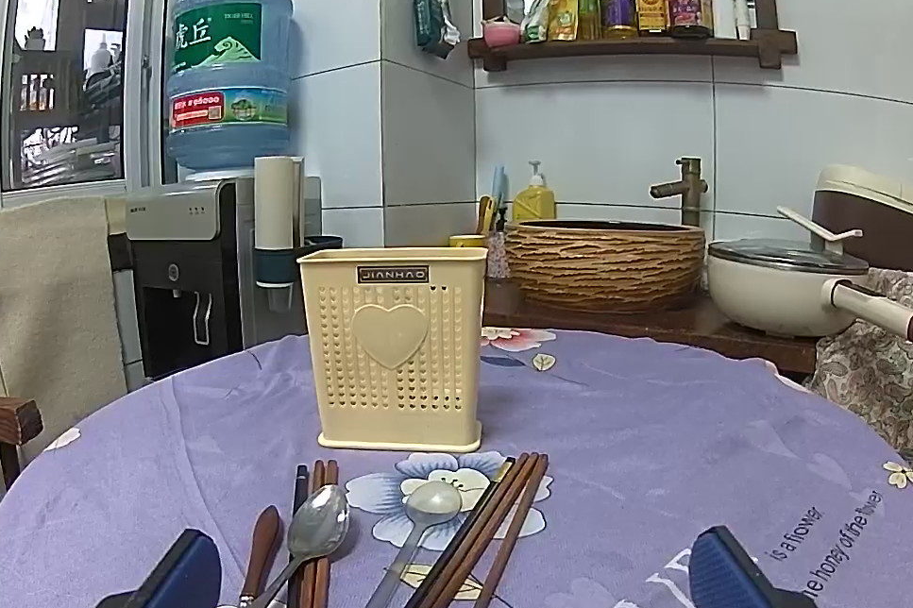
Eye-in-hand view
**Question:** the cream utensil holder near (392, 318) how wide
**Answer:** 130 millimetres

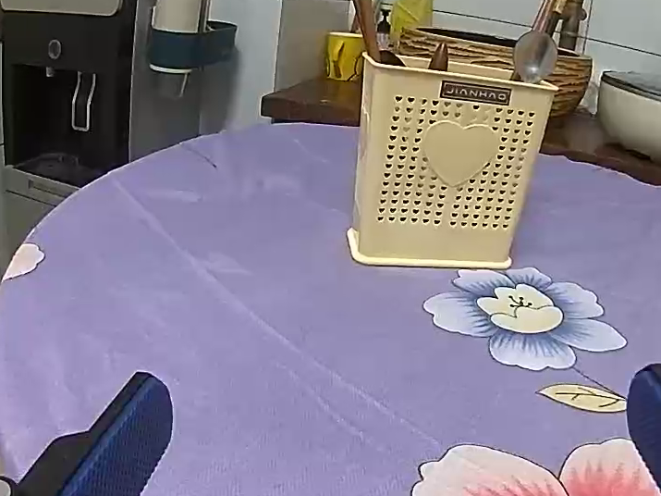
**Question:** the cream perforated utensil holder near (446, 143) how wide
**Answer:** 133 millimetres

